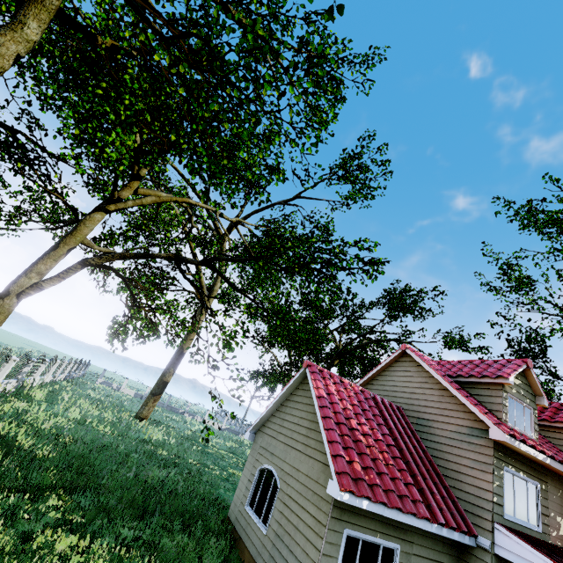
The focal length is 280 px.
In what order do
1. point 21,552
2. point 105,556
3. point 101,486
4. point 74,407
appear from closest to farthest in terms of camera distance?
point 21,552 < point 105,556 < point 101,486 < point 74,407

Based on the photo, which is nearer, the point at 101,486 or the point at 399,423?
the point at 101,486

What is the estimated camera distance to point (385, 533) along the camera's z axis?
25.1ft

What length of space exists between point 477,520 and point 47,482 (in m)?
13.1

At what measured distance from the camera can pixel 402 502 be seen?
7766 mm

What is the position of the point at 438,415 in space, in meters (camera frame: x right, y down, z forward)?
(6.24, 5.33, 11.19)

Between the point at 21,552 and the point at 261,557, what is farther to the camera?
the point at 261,557

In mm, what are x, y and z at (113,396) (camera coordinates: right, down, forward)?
(-18483, 12661, 31047)

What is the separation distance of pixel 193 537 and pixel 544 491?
39.1 ft

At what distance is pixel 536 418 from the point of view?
10.6m

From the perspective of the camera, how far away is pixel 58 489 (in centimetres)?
846

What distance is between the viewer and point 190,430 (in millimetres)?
31672

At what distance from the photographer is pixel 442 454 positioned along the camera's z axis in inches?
408

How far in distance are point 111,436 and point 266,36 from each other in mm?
21573

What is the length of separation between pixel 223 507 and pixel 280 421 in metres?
5.54

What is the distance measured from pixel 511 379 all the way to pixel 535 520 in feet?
14.4

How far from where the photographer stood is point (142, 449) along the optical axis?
1678 centimetres

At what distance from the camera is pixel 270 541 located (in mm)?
8508

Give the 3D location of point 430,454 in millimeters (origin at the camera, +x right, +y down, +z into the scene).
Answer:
(5673, 6577, 10711)

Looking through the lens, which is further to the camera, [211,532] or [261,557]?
[211,532]

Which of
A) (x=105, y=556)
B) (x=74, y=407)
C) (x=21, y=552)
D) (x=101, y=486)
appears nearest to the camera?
(x=21, y=552)

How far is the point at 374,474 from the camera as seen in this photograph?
7.91 metres

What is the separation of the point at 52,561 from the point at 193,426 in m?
33.9
